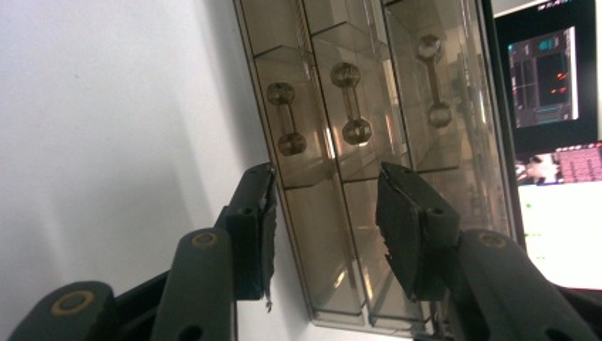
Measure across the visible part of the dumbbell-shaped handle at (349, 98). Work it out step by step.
Physical size ~ 3.8 cm
Edge pixels: (342, 61), (359, 145)
Size in pixels = sqrt((359 - 342)**2 + (145 - 61)**2) = 86 px
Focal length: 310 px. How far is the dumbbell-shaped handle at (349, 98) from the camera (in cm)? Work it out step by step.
Depth = focal length * physical size / size in pixels = 310 * 3.8 / 86 = 13.7 cm
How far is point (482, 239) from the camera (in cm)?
6.8
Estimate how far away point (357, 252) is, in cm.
15.7
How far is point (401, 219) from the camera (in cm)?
8.2
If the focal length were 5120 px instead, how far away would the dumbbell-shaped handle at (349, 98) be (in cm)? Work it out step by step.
Depth = focal length * physical size / size in pixels = 5120 * 3.8 / 86 = 226.2 cm
